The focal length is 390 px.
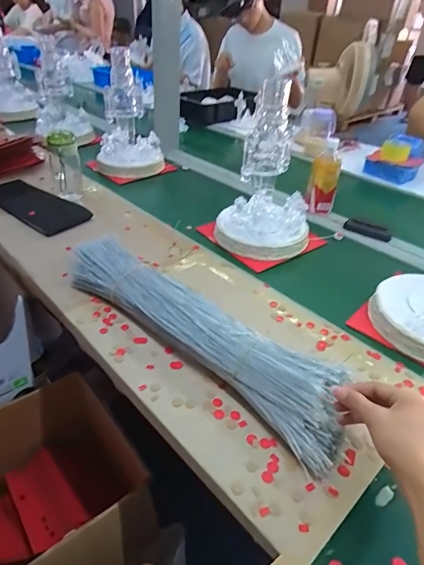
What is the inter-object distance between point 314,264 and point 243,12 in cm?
139.5

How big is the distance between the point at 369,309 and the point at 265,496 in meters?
0.390

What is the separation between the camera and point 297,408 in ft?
1.587

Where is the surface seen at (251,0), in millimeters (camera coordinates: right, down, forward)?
(172, -1238, 1699)

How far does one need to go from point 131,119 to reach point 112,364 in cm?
86.5

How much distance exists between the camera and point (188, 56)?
2212mm

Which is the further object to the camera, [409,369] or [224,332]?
[409,369]

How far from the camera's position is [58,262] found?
80.7 cm

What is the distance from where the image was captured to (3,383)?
2.778 feet

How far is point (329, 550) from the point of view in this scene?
40.0 cm

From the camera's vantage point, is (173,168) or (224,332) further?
(173,168)

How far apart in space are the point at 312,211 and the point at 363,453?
65.9cm

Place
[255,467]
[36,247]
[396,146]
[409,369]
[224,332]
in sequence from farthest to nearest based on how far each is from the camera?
[396,146]
[36,247]
[409,369]
[224,332]
[255,467]

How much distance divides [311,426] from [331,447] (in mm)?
34

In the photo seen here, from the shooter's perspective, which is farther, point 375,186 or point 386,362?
point 375,186

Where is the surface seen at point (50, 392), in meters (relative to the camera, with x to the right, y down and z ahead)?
(-0.363, 0.248, 0.858)

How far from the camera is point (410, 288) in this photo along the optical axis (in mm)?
713

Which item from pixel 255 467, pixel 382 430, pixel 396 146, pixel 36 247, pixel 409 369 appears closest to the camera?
pixel 382 430

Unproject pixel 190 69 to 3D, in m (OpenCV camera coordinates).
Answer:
(-0.125, -1.250, 2.258)

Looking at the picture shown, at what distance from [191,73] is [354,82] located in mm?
1227

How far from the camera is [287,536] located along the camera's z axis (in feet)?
1.329

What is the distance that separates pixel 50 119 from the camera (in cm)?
139.7

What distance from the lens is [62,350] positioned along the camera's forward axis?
162.5cm
